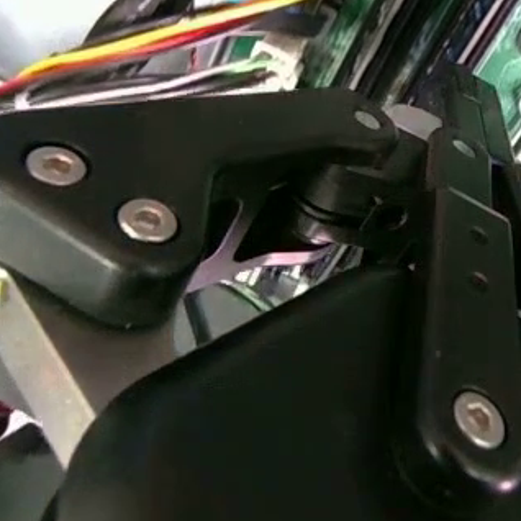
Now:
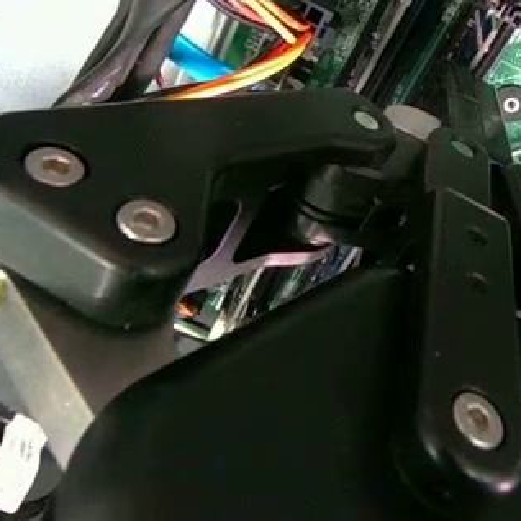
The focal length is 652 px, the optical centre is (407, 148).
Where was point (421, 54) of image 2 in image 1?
out of view
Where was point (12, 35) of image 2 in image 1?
out of view
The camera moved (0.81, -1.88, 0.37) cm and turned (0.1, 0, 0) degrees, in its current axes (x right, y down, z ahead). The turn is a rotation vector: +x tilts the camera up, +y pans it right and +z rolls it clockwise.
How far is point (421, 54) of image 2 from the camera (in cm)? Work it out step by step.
Same point in image 1: out of view, so can't triangulate
Depth by eye ~ 18.2 cm
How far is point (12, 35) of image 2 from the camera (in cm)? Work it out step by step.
Same point in image 1: out of view, so can't triangulate
Depth by eye ~ 20.6 cm
